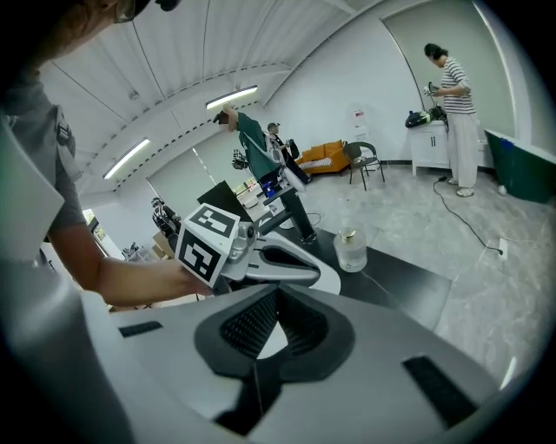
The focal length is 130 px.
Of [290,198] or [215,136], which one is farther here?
[215,136]

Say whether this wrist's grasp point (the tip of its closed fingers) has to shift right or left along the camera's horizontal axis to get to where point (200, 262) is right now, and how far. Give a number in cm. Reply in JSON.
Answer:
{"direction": "left", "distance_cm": 8.5}

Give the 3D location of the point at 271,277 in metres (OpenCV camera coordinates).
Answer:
(-0.008, 0.071, 0.155)

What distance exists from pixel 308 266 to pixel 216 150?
4630 millimetres

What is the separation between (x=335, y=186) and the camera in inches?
92.38

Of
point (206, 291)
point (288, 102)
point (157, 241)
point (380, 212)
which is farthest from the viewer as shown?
point (157, 241)

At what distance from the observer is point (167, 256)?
3389 millimetres

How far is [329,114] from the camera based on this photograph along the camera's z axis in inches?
91.43

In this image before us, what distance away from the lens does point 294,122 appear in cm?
321.2

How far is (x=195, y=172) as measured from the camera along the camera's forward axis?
11.747 feet

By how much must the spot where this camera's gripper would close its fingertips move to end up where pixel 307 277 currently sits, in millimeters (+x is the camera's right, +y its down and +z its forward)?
(46, 23, 58)

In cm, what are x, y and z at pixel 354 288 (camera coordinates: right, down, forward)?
(16.0, 14.5, 23.5)

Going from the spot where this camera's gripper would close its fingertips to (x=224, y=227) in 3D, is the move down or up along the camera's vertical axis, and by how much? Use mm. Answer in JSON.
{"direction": "up", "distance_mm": 43}

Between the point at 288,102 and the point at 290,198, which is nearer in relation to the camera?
the point at 290,198

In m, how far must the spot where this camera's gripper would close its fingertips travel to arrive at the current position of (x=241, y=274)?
0.054

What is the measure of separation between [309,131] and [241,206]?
303.7cm

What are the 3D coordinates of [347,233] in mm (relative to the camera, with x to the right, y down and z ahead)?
(138, 27, 240)

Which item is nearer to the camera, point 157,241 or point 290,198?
point 290,198

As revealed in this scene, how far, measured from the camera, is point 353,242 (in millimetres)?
236

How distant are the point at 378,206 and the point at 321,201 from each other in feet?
3.079

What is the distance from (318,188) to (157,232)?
4786 millimetres

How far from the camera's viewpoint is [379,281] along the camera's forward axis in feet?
0.709

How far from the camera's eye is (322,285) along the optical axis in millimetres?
277

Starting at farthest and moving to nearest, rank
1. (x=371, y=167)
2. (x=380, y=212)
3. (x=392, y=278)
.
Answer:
1. (x=371, y=167)
2. (x=380, y=212)
3. (x=392, y=278)

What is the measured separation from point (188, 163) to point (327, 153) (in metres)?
4.056

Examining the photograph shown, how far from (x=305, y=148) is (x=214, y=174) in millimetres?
2963

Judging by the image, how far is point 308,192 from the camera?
2.702 metres
